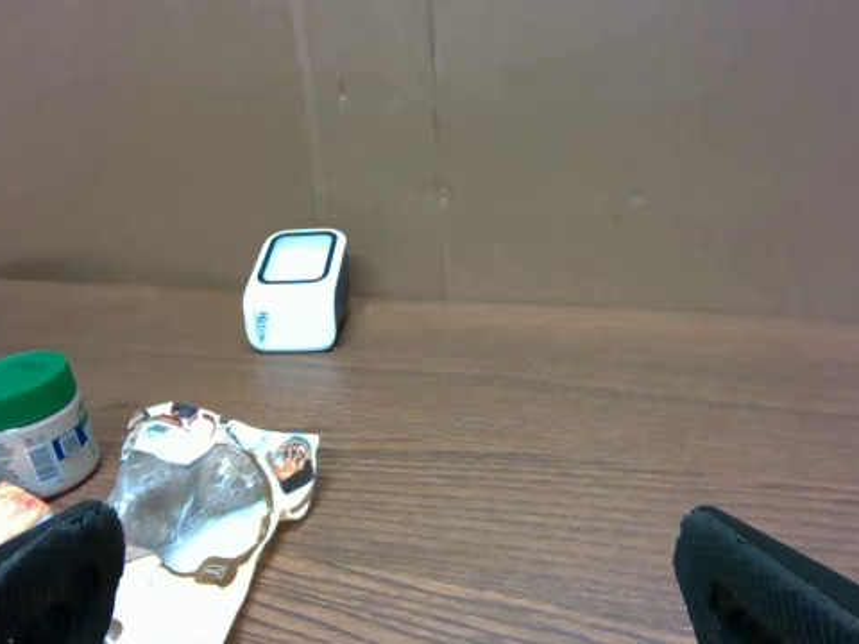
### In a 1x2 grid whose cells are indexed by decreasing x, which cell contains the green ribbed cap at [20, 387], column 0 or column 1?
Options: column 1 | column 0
column 1

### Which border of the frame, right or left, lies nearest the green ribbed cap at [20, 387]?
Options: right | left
left

